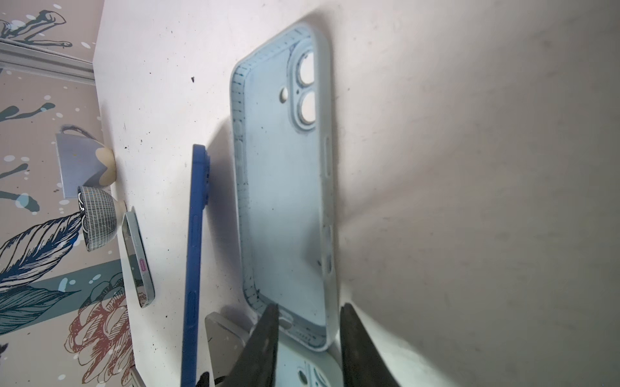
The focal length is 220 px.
Say the depth of the spot at [348, 36].
A. 14.7 cm
B. 9.4 cm
B.
Which sits in front relative to the camera, the spot at [168, 235] or the spot at [434, 131]?
A. the spot at [168, 235]
B. the spot at [434, 131]
B.
Is the spot at [360, 331] in front of the spot at [79, 173], as seen from the camera?
A. Yes
B. No
A.
what is distance of the spot at [491, 81] to the camera
A. 4.1 cm
B. 6.6 cm
C. 2.6 cm
D. 10.6 cm
B.
